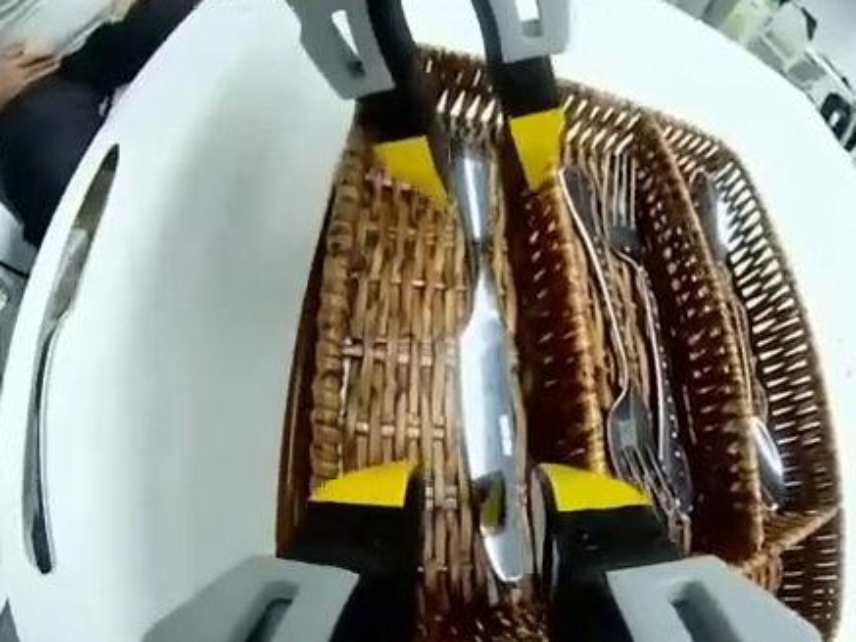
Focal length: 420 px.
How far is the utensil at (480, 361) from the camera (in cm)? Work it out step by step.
True size ≈ 2.2 cm
Endpoints: (457, 363), (510, 360)
Apparent size = sqrt((510 - 457)^2 + (363 - 360)^2) = 53 px
Depth = focal length * true size / apparent size = 420 * 2.2 / 53 = 17.4 cm
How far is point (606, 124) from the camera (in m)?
0.230
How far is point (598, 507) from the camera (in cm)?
8.5
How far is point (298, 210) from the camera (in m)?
0.190
